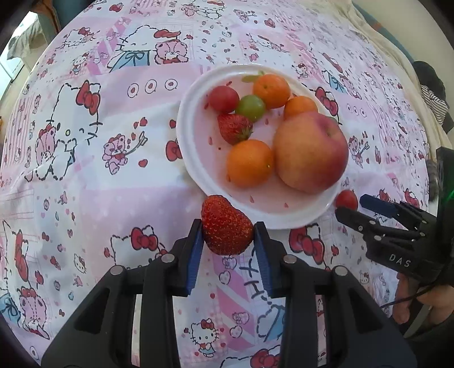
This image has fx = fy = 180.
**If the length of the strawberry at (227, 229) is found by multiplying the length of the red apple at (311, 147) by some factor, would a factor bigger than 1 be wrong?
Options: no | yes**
yes

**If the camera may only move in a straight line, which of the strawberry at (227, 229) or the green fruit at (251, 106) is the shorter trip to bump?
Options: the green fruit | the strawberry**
the strawberry

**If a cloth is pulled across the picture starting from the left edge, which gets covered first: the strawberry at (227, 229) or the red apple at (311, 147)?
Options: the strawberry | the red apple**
the strawberry

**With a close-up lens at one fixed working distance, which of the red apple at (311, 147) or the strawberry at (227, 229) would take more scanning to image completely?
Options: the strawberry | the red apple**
the red apple

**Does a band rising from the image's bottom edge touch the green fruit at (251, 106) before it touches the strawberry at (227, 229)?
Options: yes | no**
no

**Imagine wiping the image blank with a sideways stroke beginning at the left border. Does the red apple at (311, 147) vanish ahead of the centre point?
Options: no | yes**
no

